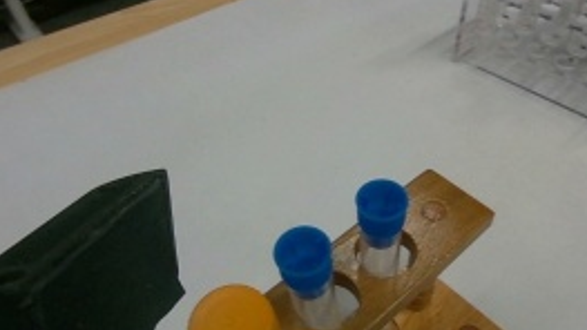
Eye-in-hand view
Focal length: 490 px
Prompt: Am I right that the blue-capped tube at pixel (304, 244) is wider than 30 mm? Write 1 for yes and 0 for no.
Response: 0

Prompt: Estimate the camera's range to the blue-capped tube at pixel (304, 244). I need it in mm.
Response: 137 mm

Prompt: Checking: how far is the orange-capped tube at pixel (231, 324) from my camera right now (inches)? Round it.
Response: 5 in

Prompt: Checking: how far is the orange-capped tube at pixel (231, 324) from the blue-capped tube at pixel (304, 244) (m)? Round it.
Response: 0.03 m

